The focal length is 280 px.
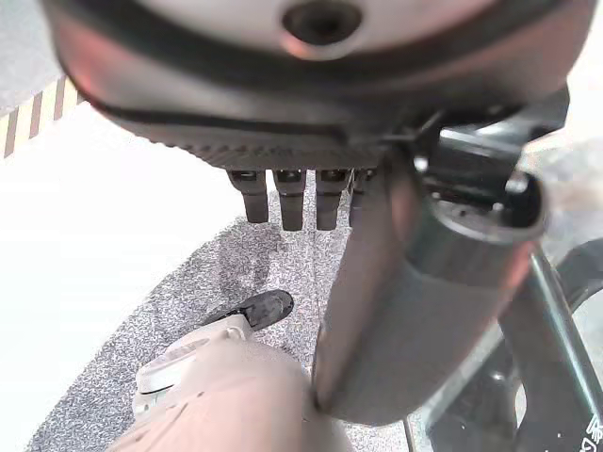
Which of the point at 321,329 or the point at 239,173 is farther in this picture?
the point at 239,173

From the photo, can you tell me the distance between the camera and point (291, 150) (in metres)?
0.066

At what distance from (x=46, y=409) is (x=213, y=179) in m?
0.479

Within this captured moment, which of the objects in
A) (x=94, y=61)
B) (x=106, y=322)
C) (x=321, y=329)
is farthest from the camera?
(x=106, y=322)

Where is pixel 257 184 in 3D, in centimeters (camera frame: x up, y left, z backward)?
(2.6, 2.8, -14.1)

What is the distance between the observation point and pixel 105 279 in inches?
20.21

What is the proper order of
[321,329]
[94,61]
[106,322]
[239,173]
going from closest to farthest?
[94,61] → [321,329] → [239,173] → [106,322]

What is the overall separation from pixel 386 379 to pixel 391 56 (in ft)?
0.228

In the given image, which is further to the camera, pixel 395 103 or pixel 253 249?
pixel 253 249

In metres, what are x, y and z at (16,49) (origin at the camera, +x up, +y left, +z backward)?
(0.373, 0.590, -0.547)

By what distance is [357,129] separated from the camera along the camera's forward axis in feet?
0.183

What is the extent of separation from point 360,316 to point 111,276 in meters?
0.590

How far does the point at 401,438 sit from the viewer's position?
0.576m

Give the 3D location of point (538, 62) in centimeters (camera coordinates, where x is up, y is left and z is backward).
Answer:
(2.9, -3.8, -4.8)

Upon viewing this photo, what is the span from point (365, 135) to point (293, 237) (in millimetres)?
541

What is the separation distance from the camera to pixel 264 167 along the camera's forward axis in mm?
80

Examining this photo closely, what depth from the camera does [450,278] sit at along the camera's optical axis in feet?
0.158

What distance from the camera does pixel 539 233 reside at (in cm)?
4.8

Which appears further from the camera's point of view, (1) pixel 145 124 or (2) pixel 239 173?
(2) pixel 239 173

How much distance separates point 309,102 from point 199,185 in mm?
573

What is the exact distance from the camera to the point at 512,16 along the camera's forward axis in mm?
42

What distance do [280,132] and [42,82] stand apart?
0.769 m

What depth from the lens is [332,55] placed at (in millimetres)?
46
